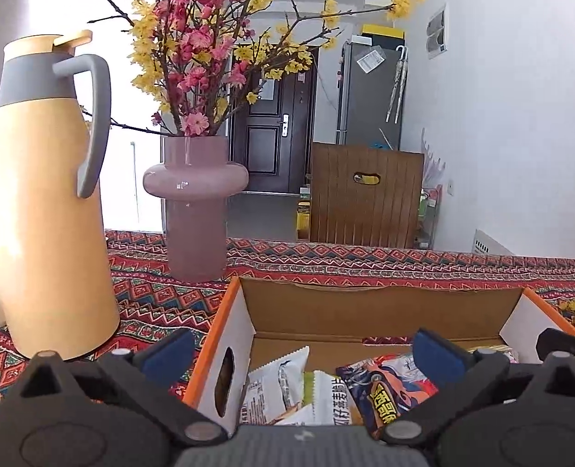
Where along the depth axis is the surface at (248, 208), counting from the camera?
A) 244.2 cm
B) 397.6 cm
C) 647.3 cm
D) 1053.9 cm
B)
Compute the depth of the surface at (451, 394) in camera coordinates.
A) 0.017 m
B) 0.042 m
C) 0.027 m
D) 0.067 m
D)
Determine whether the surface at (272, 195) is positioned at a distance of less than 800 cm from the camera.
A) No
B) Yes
B)
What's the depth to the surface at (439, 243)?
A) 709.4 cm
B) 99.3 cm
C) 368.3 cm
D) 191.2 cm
D)
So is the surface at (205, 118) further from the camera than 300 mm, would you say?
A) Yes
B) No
A)
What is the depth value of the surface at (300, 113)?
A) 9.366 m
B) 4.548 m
B)
